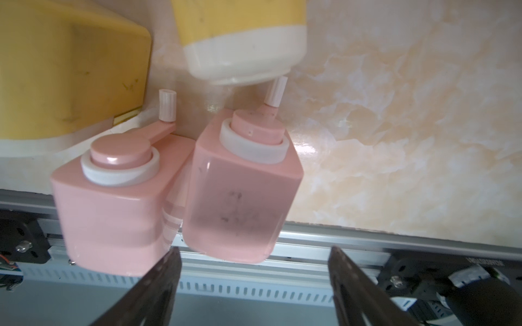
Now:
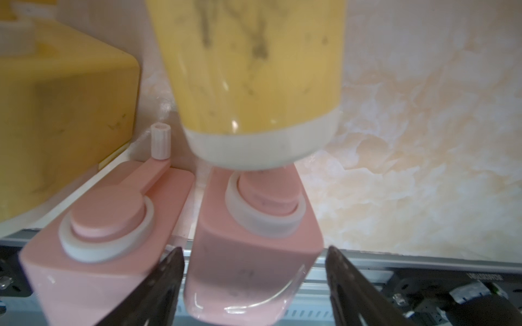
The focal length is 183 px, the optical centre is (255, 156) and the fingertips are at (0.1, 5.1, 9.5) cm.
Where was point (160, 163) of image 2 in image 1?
[166, 125]
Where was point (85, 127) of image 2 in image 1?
[105, 77]
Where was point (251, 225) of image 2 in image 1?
[241, 150]
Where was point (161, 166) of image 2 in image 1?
[167, 126]
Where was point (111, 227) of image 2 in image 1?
[125, 157]
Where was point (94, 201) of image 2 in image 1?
[110, 139]
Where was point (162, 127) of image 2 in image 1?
[169, 91]
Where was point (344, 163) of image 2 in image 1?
[335, 134]
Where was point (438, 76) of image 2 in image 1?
[419, 47]
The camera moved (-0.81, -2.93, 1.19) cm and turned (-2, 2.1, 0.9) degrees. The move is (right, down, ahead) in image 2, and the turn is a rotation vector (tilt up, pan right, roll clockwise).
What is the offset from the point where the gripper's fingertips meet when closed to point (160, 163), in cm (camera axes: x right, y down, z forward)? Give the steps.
Same point in image 1: (166, 125)
Lens distortion: small
Without the rotation = (166, 125) rotated by (2, -2.1, -0.9) degrees = (156, 119)
Parallax in y = 119 - 163 = -44 px
Pixels from centre = 119 - 156 = -37 px
Depth = (focal length * move down - pixels from centre * move ahead) / parallax = (183 * (-2.93) - (-37) * 1.19) / (-44) = (-536.19 - (-44.03)) / (-44) = -492.16 / (-44) = 11.2 cm
Right of the camera = (x - centre x) * depth / focal length = (160 - 255) * 11.2 / 183 = -5.8 cm
Down from the camera = (y - centre y) * depth / focal length = (163 - 156) * 11.2 / 183 = 0.4 cm
From the fingertips = (right, down, depth) - fingertips = (-5.8, 0.4, 11.2) - (0.1, 5.1, 9.5) = (-5.9, -4.7, 1.7) cm
Between the fingers? no
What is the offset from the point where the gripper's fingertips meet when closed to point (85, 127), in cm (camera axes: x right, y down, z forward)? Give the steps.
Same point in image 1: (105, 77)
Lens distortion: small, but non-square pixels can throw off triangulation
Depth ~ 8.0 cm
Right of the camera = (x - centre x) * depth / focal length = (85 - 255) * 8.0 / 183 = -7.4 cm
Down from the camera = (y - centre y) * depth / focal length = (127 - 156) * 8.0 / 183 = -1.3 cm
From the fingertips = (right, down, depth) - fingertips = (-7.4, -1.3, 8.0) - (0.1, 5.1, 9.5) = (-7.5, -6.4, -1.5) cm
Between the fingers? no
